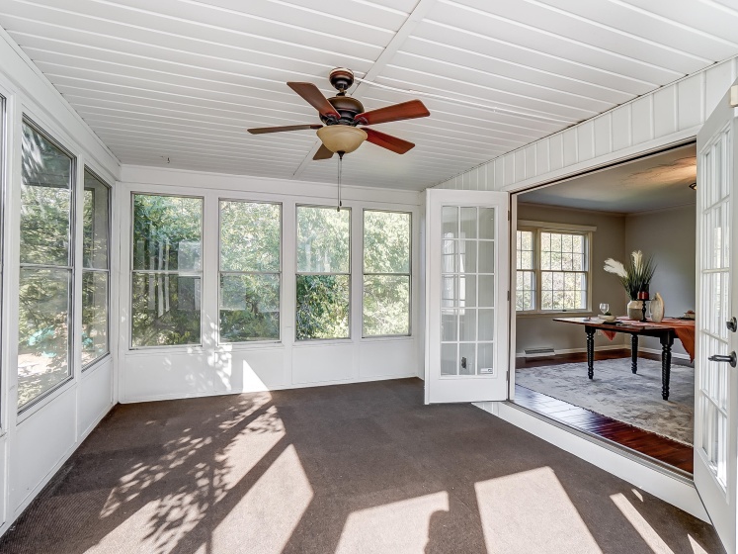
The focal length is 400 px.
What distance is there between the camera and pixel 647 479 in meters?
2.62

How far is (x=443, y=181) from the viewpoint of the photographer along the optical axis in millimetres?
5212

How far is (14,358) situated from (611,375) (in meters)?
6.24

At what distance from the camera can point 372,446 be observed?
3268 millimetres

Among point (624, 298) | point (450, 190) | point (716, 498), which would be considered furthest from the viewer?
point (624, 298)

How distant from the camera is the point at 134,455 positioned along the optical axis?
305 centimetres

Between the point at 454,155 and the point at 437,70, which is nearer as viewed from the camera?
the point at 437,70

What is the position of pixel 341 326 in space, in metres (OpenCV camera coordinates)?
(-0.38, 0.68, 5.34)

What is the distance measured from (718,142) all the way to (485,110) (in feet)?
4.77

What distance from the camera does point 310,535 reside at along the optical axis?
6.94 feet

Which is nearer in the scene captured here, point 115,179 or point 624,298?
point 115,179

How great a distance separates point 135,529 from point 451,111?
341 cm

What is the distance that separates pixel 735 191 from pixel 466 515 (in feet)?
7.01

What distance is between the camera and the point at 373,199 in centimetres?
546

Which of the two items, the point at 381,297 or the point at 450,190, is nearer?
the point at 450,190

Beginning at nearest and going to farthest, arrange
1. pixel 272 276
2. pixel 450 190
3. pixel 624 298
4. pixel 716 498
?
pixel 716 498, pixel 450 190, pixel 272 276, pixel 624 298

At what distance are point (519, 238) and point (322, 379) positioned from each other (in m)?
4.14

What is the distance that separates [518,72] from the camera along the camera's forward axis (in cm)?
250

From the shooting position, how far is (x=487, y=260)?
4263 mm

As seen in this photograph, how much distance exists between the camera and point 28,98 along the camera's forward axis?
7.78ft

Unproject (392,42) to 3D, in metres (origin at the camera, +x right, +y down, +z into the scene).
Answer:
(0.13, -1.27, 2.14)

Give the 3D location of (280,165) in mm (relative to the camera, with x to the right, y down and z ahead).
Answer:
(-993, -1239, 4394)

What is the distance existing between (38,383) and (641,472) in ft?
13.4
